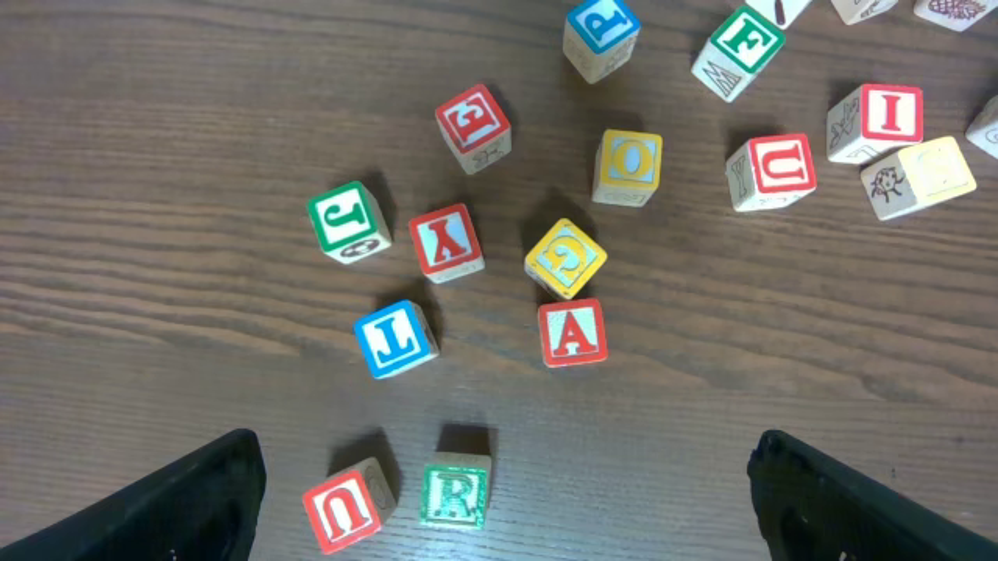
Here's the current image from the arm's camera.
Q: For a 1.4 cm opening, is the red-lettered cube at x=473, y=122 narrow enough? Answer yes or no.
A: no
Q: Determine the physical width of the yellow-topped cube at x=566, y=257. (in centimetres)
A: 3.0 cm
